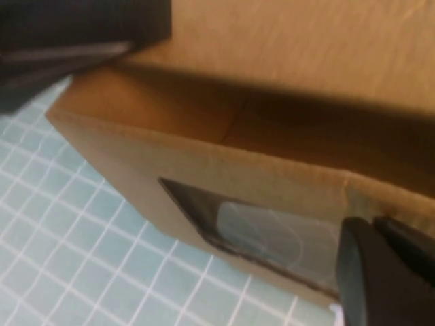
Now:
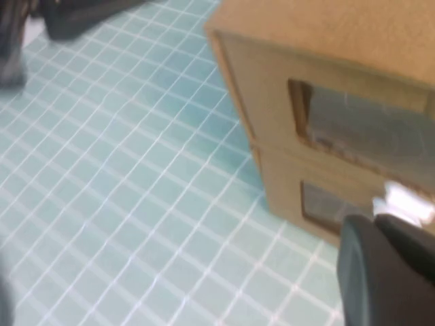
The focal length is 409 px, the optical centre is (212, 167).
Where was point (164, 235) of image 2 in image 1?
[111, 307]
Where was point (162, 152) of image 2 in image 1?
[105, 204]
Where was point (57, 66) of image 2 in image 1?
out of view
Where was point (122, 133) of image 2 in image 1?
[59, 187]
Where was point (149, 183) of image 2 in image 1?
[91, 243]
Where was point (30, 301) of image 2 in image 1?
out of view
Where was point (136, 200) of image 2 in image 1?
[77, 266]
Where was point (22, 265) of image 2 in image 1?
out of view
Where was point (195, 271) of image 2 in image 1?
out of view
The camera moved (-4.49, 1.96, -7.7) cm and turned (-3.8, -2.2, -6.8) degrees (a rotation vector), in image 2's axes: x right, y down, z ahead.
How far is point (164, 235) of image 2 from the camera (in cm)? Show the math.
In image 1: (111, 307)
Lens distortion: small
Corrected for the turn = (111, 307) rotated by (3.8, 2.2, 6.8) degrees = (115, 265)
Parallax in x = 115 - 164 = -49 px
Pixels from centre = 115 - 212 = -97 px
Depth = (focal length · move right - pixels from centre · move ahead) / parallax = (409 · (-4.49) - (-97) · (-7.7)) / (-49) = (-1836.41 - 746.9) / (-49) = -2583.31 / (-49) = 52.7 cm
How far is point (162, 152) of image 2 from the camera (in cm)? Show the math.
In image 1: (105, 204)
Lens distortion: small
Corrected for the turn = (105, 204) rotated by (3.8, 2.2, 6.8) degrees = (120, 165)
Parallax in x = 120 - 162 = -42 px
Pixels from centre = 120 - 212 = -92 px
Depth = (focal length · move right - pixels from centre · move ahead) / parallax = (409 · (-4.49) - (-92) · (-7.7)) / (-42) = (-1836.41 - 708.4) / (-42) = -2544.81 / (-42) = 60.6 cm
